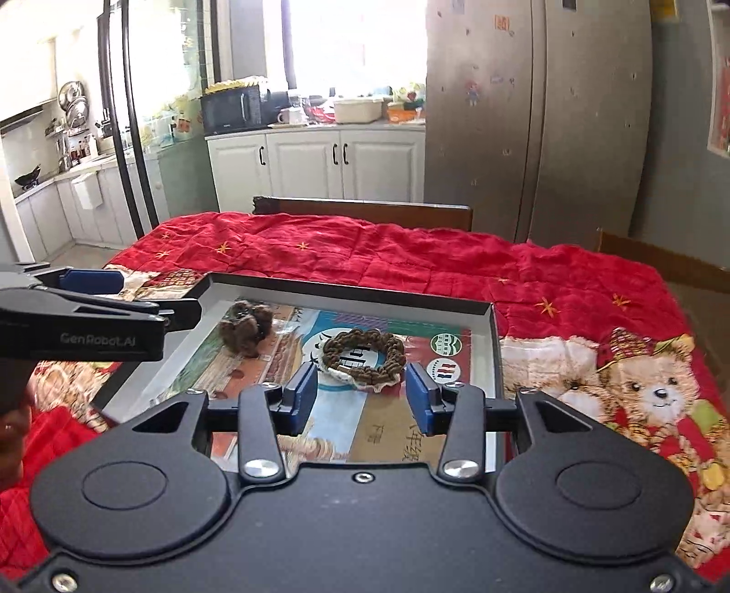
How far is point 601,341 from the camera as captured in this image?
30.1 cm

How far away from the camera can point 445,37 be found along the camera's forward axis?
0.95 metres

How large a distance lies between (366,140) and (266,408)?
5.617ft

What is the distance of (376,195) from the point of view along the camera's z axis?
1.75 metres

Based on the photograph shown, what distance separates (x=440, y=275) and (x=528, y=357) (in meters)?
0.17

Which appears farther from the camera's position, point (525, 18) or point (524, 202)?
point (524, 202)

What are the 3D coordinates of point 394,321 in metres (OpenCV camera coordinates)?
(0.032, 0.035, 0.340)

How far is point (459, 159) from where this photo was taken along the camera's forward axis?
47.17 inches

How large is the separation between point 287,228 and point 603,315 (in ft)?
1.60

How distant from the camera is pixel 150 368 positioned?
28.6 centimetres

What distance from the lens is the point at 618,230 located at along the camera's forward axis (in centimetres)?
110.8

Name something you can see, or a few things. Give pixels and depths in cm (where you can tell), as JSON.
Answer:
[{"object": "brown fuzzy hair clip", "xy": [247, 329], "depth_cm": 30.4}, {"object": "shallow black tray", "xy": [351, 293], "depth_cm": 34.6}, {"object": "brown braided ring", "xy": [365, 351]}]

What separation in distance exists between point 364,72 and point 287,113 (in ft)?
1.86

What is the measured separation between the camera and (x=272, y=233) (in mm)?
542

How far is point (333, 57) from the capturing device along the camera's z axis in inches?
71.88

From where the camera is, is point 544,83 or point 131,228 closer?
point 544,83

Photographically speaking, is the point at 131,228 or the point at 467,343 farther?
the point at 131,228

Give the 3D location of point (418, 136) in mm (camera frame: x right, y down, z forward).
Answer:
(269, -727, 1522)
